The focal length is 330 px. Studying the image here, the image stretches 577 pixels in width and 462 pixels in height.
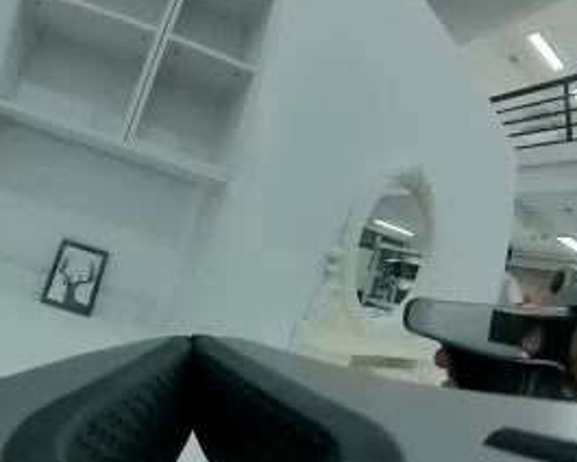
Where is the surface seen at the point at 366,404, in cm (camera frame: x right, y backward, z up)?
(1.9, -7.6, -4.0)

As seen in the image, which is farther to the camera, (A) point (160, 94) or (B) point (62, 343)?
(A) point (160, 94)

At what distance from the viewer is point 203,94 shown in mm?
1060

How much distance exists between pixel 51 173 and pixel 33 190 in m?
0.080

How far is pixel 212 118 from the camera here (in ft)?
3.554

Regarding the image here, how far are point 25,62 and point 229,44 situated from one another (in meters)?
0.739

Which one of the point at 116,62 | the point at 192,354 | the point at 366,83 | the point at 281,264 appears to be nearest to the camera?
the point at 192,354

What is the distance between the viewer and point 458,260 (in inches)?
74.95

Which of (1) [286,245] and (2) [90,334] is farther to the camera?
(1) [286,245]

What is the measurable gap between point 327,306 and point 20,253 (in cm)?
114.9

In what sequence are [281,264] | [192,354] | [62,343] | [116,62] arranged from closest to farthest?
[192,354] < [62,343] < [116,62] < [281,264]

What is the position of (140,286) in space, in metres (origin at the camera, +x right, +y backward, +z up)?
(-0.473, -1.009, -0.196)

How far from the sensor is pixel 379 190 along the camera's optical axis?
5.080 feet

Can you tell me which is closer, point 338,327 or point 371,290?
point 338,327

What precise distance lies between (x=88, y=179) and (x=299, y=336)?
96.8 cm

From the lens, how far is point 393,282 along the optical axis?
1.692 meters

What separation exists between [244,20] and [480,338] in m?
1.272

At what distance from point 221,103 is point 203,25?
0.318 meters

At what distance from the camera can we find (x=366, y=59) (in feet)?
4.915

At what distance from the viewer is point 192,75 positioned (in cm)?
97.2

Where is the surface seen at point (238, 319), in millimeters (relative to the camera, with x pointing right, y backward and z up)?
(-176, -1226, -332)

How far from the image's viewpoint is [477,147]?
199.3 cm

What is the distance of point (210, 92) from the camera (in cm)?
107.1
